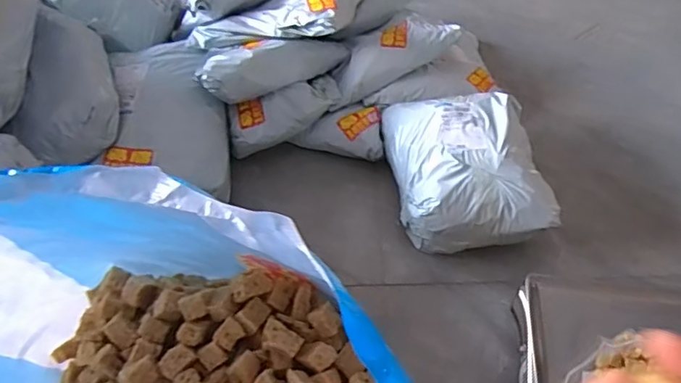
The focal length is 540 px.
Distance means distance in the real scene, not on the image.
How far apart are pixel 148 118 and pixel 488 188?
0.627m

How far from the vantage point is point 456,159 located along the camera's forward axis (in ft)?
3.009

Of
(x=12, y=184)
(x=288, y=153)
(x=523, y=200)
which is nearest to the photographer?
(x=12, y=184)

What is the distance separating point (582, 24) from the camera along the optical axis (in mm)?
1387

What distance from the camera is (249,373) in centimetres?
40.9

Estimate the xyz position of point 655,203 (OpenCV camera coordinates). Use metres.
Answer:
(0.627, 0.024, 1.079)

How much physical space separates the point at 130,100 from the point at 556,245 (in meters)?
0.823

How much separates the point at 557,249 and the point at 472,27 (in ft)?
2.117

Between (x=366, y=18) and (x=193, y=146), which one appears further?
(x=366, y=18)

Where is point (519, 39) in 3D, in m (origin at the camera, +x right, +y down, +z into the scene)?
(0.447, -0.380, 1.355)

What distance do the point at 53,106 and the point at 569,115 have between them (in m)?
1.053

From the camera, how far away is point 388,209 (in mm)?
1083

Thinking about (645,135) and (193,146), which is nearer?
(193,146)

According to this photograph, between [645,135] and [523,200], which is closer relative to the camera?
[523,200]

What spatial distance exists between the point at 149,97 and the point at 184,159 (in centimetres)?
13.1

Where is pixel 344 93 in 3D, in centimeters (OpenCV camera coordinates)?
(0.8, -20.2, 111.7)

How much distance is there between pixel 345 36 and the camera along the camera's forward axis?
45.77 inches

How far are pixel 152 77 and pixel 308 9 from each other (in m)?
0.325

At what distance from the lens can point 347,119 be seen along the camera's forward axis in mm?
1093

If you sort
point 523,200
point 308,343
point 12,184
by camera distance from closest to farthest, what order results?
1. point 12,184
2. point 308,343
3. point 523,200

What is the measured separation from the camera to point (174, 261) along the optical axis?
1.583 feet

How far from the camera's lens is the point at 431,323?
3.068 feet

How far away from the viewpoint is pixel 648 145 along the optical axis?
119.7 centimetres
